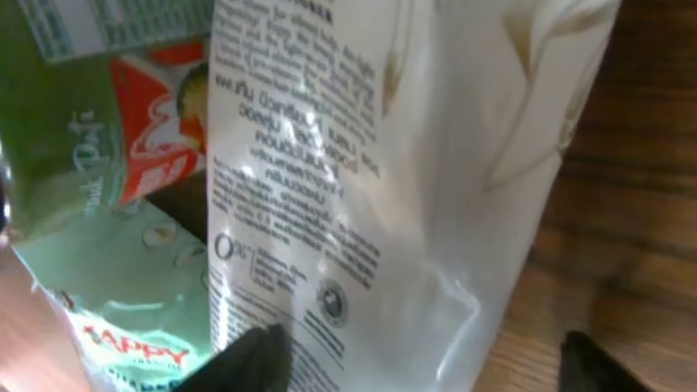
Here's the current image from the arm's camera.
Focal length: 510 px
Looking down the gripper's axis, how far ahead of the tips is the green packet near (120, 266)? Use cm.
5.0
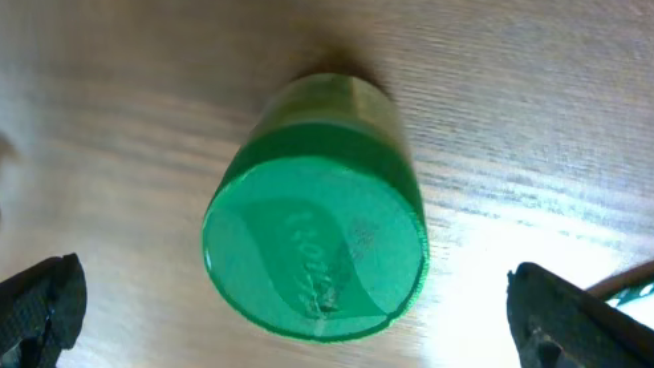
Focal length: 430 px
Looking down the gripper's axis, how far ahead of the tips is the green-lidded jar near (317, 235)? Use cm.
2.3
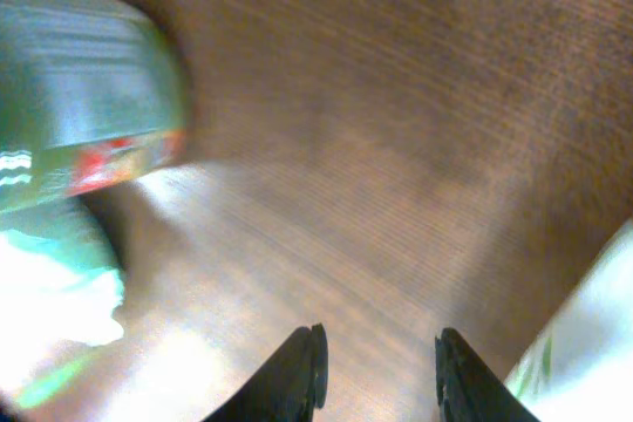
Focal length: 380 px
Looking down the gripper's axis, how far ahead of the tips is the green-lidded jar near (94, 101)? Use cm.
4.2
